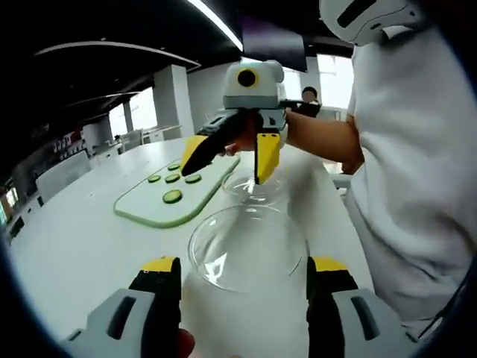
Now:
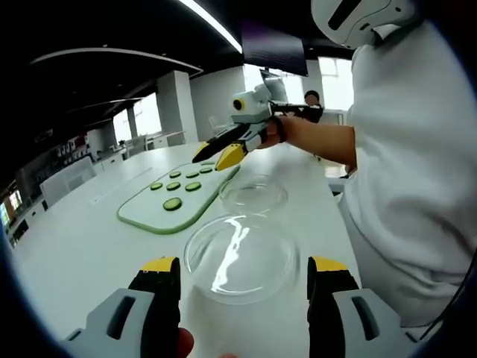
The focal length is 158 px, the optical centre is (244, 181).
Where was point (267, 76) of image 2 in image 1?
hidden
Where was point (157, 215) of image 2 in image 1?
[156, 209]
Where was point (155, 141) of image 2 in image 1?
[151, 135]
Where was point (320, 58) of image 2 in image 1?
[318, 55]
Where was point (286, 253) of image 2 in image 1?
[296, 246]
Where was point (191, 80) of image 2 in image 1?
[188, 74]
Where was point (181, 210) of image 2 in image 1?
[182, 203]
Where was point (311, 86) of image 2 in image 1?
[309, 82]
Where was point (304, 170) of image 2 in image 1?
[309, 162]
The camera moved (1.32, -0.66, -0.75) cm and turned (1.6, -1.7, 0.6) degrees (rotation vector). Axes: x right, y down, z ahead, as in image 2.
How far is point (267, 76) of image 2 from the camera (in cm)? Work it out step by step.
Same point in image 1: hidden, so can't triangulate
Depth ≈ 86.1 cm
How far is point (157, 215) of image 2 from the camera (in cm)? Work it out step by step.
Same point in image 1: (156, 209)
Lens distortion: too large to triangulate
Depth ≈ 22.1 cm
